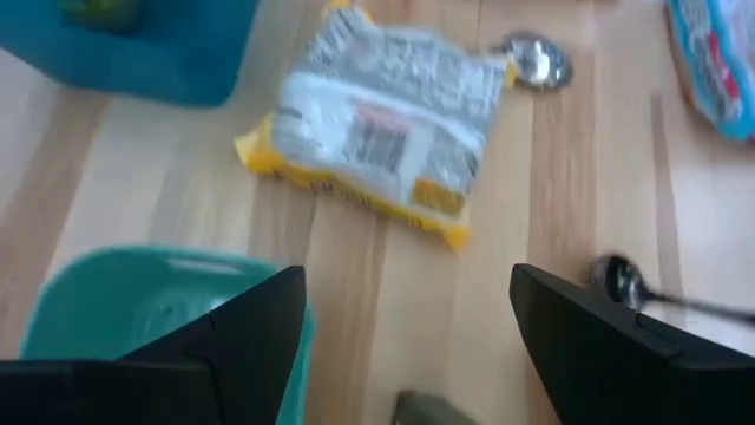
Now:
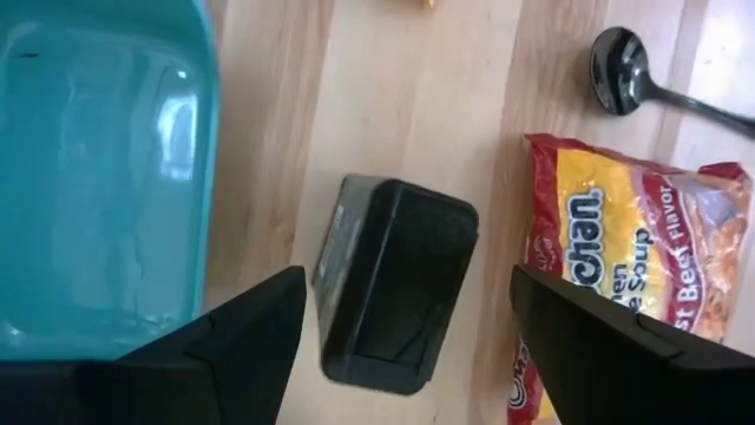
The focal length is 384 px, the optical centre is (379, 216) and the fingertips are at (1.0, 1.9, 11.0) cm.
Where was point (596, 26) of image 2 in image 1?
[590, 246]
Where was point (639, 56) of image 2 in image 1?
[631, 272]
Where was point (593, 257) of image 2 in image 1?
out of view
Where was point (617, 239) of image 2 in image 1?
out of view
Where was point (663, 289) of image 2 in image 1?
out of view
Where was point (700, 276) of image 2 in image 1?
out of view
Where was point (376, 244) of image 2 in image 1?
out of view
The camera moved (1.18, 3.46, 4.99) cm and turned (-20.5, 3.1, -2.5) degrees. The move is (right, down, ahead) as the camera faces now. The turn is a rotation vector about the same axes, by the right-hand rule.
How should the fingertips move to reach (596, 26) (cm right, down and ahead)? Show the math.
Same point in image 1: (590, 246)
Lens distortion: small
With the camera's turn undone = (590, 246) rotated by (20.5, -3.1, 2.5) degrees = (571, 116)
Shift in y = 116 − 26 = 90 px
Pixels from centre = 116 − 216 = -100 px
Depth = (focal length × move down − pixels from centre × move ahead) ÷ shift = (384 × 3.46 − (-100) × 4.99) ÷ 90 = (1328.64 − (-499)) ÷ 90 = 1827.64 ÷ 90 = 20.3 cm
Right of the camera ≈ 11.6 cm
Down from the camera ≈ -10.2 cm
Offset = (right, down, depth) − fingertips = (11.6, -10.2, 20.3) − (1.0, 1.9, 11.0) = (10.6, -12.1, 9.3) cm
If I closed now, would that point be between the fingertips? no
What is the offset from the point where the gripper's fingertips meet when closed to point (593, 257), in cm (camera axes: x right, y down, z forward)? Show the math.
Same point in image 1: out of view, so can't triangulate
Estimated depth ≈ 16.4 cm
Right of the camera = (x − centre x) × depth ÷ focal length = (593 − 379) × 16.4 ÷ 384 = 9.1 cm
Down from the camera = (y − centre y) × depth ÷ focal length = (257 − 216) × 16.4 ÷ 384 = 1.8 cm
Offset = (right, down, depth) − fingertips = (9.1, 1.8, 16.4) − (1.0, 1.9, 11.0) = (8.1, -0.1, 5.4) cm
If I closed now, would that point be between the fingertips? no
